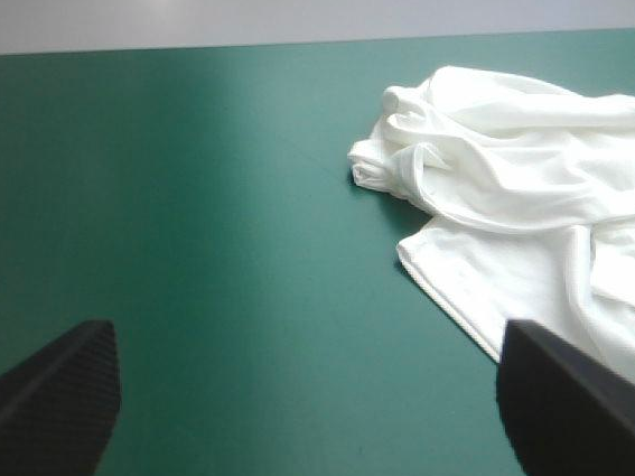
Measure the straight-line distance from the T-shirt near (535, 195) to pixel (9, 439). Round it. Say it as you would aloud.
Sixteen inches
Let me know the depth of the T-shirt near (535, 195). Round it. Say it as you would aloud.
Sixteen inches
Verify: pixel (44, 35) has smaller depth from the camera than pixel (226, 472).
No
